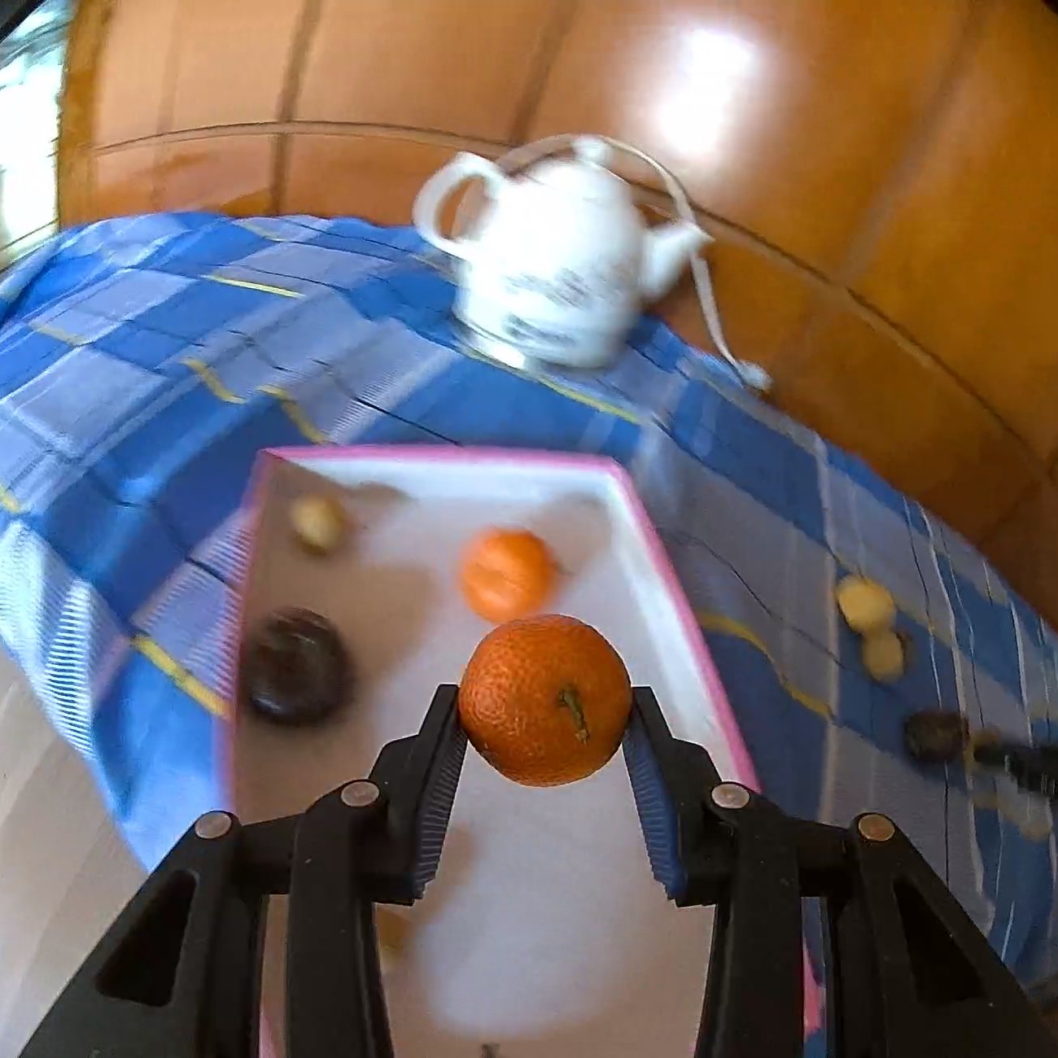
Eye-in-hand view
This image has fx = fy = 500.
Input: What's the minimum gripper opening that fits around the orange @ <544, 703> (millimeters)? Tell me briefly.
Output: The breadth of the orange @ <544, 703> is about 38 millimeters.
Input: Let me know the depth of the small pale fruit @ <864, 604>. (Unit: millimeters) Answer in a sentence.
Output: The small pale fruit @ <864, 604> is at a depth of 297 millimeters.
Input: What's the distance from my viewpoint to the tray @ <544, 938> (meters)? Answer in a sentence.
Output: Relative to the camera, the tray @ <544, 938> sits at a depth of 0.144 meters.
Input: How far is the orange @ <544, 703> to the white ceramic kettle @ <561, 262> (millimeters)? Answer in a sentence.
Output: The vector from the orange @ <544, 703> to the white ceramic kettle @ <561, 262> has a length of 333 millimeters.
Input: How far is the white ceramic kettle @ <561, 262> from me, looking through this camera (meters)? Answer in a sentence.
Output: Relative to the camera, the white ceramic kettle @ <561, 262> sits at a depth of 0.317 meters.
